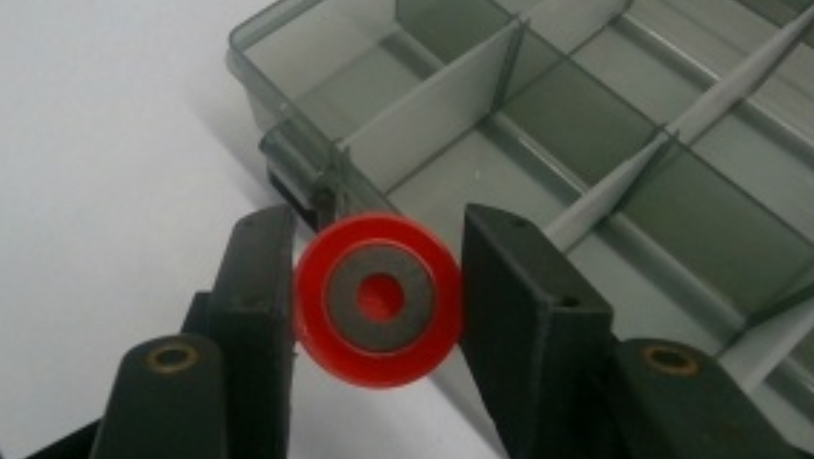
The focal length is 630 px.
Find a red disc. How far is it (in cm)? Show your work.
Pixel: (365, 368)
Edge pixels: (376, 216), (376, 385)
Size in pixels = 385 − 216 = 169 px
True size ≈ 2.4 cm
Distance from the camera = focal length × true size / size in pixels = 630 × 2.4 / 169 = 8.9 cm
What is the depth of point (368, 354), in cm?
8.7
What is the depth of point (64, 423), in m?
0.170
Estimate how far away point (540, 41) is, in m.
0.163
